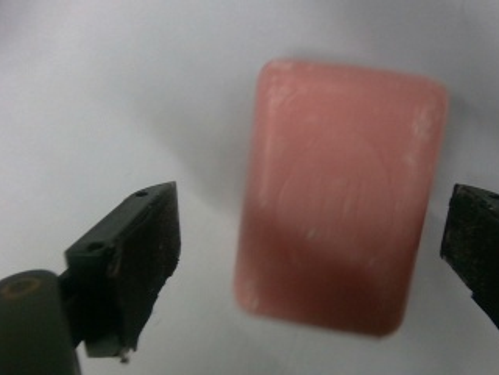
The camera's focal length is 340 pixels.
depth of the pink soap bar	0.090 metres
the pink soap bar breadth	0.050 metres
